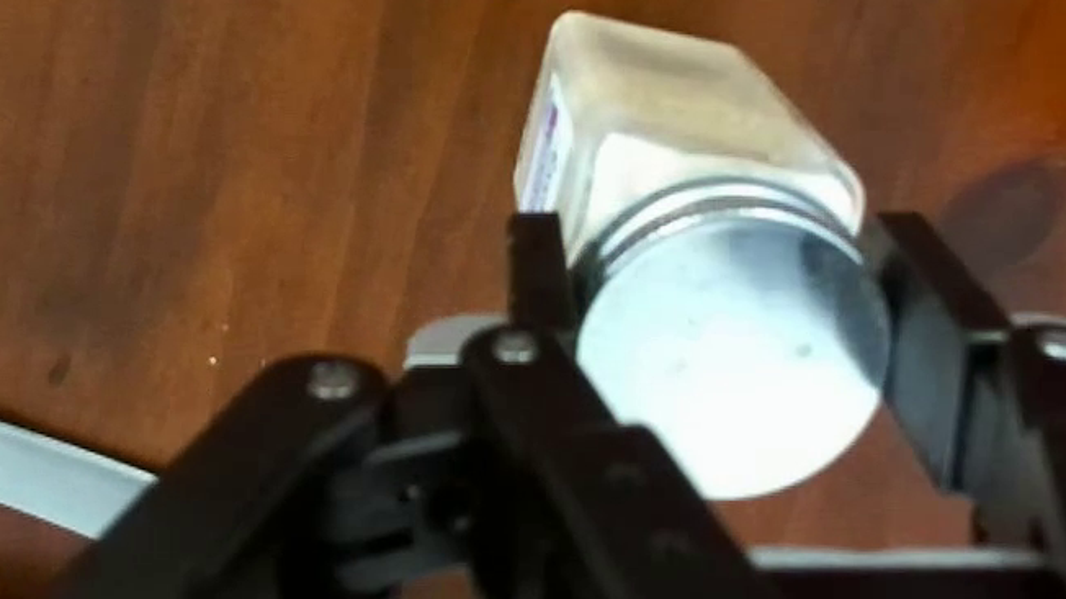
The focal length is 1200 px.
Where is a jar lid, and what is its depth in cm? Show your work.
Position in the image: (736, 333)
Edges: (641, 203), (832, 459)
Apparent size = sqrt((832 - 641)^2 + (459 - 203)^2) = 319 px
Physical size: about 4.3 cm
Depth = focal length * physical size / apparent size = 1200 * 4.3 / 319 = 16.2 cm
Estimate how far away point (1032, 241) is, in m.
0.271
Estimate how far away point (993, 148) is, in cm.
26.2
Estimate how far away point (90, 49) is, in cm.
24.7
